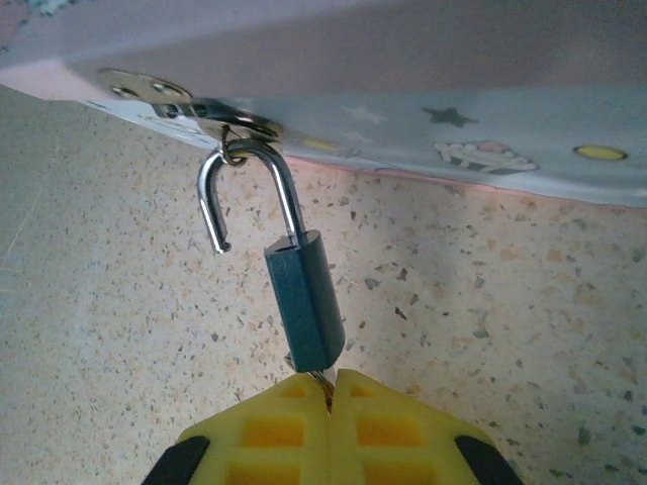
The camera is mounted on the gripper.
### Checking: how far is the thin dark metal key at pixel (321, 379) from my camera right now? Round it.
8 cm

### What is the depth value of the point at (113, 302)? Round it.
20 cm

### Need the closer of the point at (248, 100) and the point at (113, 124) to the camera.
the point at (248, 100)

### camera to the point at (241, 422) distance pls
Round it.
7 cm

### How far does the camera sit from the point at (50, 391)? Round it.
24 cm

